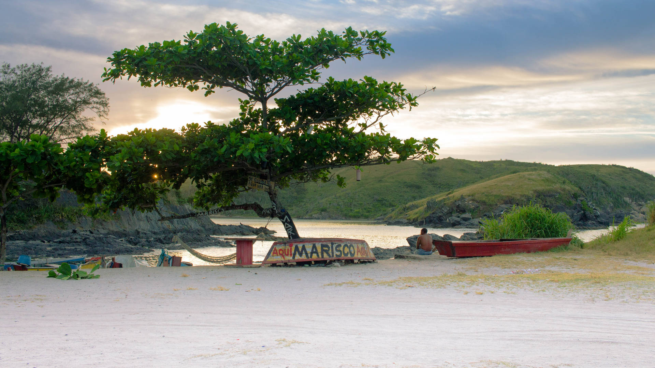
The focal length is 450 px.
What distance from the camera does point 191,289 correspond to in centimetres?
920

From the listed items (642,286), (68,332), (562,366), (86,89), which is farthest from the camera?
(86,89)

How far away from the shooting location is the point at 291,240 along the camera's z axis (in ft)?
44.8

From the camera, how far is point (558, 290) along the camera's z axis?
336 inches

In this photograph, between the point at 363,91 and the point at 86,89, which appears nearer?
the point at 363,91

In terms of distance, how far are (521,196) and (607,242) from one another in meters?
56.0

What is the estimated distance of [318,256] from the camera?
44.5ft

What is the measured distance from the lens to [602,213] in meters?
74.5

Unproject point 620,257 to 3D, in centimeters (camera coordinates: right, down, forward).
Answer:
(977, 246, 1484)

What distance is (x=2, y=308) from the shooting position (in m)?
6.93

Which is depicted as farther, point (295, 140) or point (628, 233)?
point (628, 233)

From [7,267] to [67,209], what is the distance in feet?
63.2

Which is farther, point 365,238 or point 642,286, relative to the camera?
point 365,238

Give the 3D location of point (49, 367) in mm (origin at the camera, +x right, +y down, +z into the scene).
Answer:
(-2556, 1692, 4102)

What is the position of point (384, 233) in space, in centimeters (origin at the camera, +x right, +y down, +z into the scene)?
(661, 574, 5150)

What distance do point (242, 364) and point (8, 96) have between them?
41597 mm

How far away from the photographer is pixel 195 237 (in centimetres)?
3616

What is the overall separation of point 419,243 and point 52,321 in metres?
13.3

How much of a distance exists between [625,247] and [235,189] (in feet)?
48.1

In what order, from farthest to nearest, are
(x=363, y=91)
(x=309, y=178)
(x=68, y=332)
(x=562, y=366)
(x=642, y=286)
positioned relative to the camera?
1. (x=309, y=178)
2. (x=363, y=91)
3. (x=642, y=286)
4. (x=68, y=332)
5. (x=562, y=366)

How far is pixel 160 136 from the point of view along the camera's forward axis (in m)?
13.0

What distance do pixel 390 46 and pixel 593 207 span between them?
65.0 meters

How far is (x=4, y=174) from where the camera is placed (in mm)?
11977
